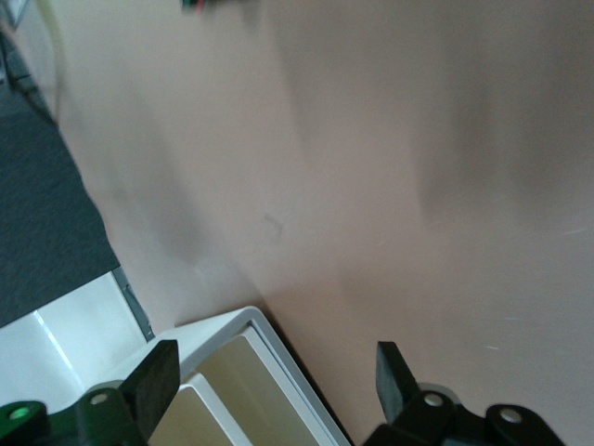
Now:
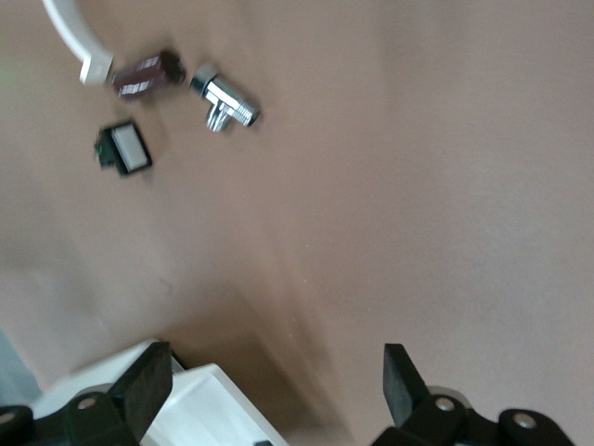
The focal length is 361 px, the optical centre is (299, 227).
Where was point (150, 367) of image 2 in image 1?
on the gripper
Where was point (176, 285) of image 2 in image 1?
[289, 228]
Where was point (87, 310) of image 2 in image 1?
[186, 257]
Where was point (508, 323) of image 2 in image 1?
out of view
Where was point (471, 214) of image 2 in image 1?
out of view
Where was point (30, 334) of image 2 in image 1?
[142, 277]
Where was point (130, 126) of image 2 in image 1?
out of view
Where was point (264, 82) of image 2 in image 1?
out of view
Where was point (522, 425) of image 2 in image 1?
on the gripper
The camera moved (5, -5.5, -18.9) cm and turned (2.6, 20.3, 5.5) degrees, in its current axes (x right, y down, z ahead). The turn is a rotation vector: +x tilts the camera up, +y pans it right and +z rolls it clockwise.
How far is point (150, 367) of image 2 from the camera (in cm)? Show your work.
In image 1: it moves with the camera, so can't triangulate
Estimated depth ~ 12.9 cm
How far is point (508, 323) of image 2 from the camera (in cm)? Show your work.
In image 1: out of view, so can't triangulate
Estimated depth ~ 30.7 cm
